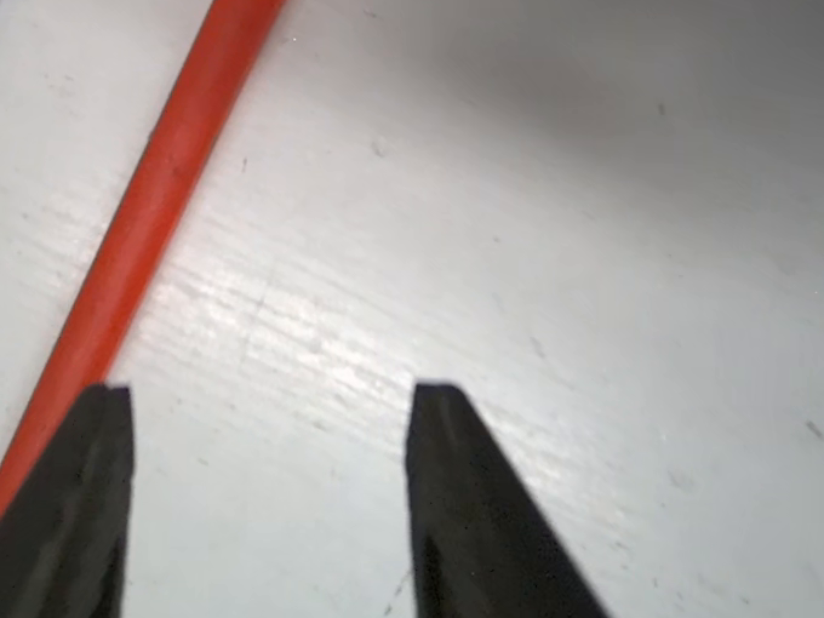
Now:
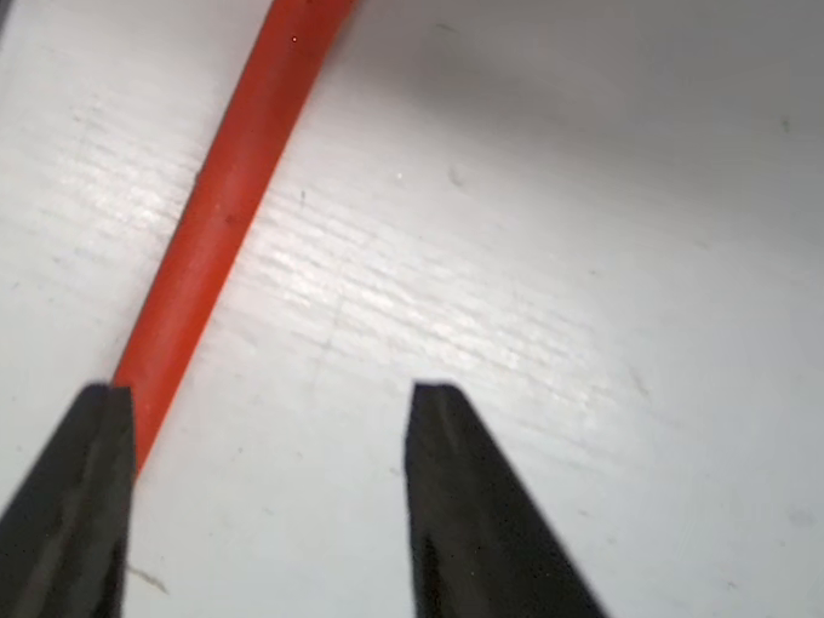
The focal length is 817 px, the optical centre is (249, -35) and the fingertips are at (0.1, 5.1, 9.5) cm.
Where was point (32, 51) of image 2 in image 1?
[17, 24]
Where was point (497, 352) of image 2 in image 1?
[411, 314]
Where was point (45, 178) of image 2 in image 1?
[20, 140]
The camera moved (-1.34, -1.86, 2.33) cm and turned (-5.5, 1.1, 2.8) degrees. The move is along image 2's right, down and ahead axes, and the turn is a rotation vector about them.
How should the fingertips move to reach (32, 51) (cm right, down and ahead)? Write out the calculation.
Same point in image 1: (17, 24)
Lens distortion: small
Without the rotation = (17, 24) rotated by (5.5, -1.1, -2.8) degrees = (2, -43)
Shift in y = -43 − 51 = -94 px
Pixels from centre = -43 − (-35) = -8 px
Depth = (focal length × move down − pixels from centre × move ahead) / shift = (817 × (-1.86) − (-8) × 2.33) / (-94) = (-1519.62 − (-18.64)) / (-94) = -1500.98 / (-94) = 16.0 cm
Right of the camera = (x − centre x) × depth / focal length = (32 − 249) × 16.0 / 817 = -4.2 cm
Down from the camera = (y − centre y) × depth / focal length = (51 − (-35)) × 16.0 / 817 = 1.7 cm
Offset = (right, down, depth) − fingertips = (-4.2, 1.7, 16.0) − (0.1, 5.1, 9.5) = (-4.3, -3.4, 6.5) cm
Between the fingers? no
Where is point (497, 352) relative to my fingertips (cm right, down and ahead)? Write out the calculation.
Same point in image 1: (411, 314)
Lens distortion: small
Without the rotation = (411, 314) rotated by (5.5, -1.1, -2.8) degrees = (404, 216)
Shift in y = 216 − 352 = -136 px
Pixels from centre = 216 − (-35) = 251 px
Depth = (focal length × move down − pixels from centre × move ahead) / shift = (817 × (-1.86) − 251 × 2.33) / (-136) = (-1519.62 − 584.83) / (-136) = -2104.45 / (-136) = 15.5 cm
Right of the camera ≈ 4.7 cm
Down from the camera ≈ 6.8 cm
Offset = (right, down, depth) − fingertips = (4.7, 6.8, 15.5) − (0.1, 5.1, 9.5) = (4.6, 1.7, 6.0) cm
Between the fingers? no
